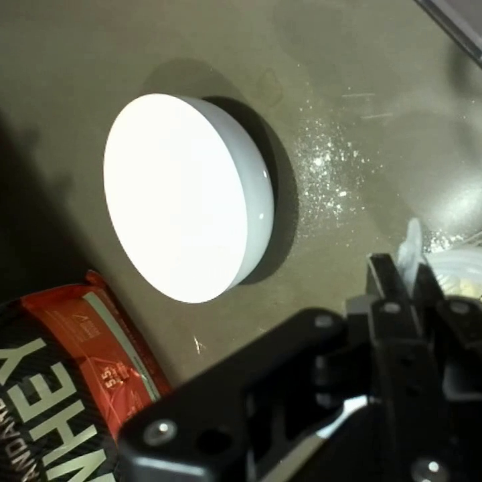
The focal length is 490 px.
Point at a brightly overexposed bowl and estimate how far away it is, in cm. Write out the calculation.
Pixel: (189, 193)
Endpoints: (145, 95), (229, 288)
Apparent size = √((229 − 145)² + (288 − 95)²) = 210 px
Actual size ≈ 15.8 cm
Distance from the camera = focal length × actual size / apparent size = 490 × 15.8 / 210 = 36.9 cm
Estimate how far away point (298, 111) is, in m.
0.374
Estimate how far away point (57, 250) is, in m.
0.644
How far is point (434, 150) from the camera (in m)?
0.321
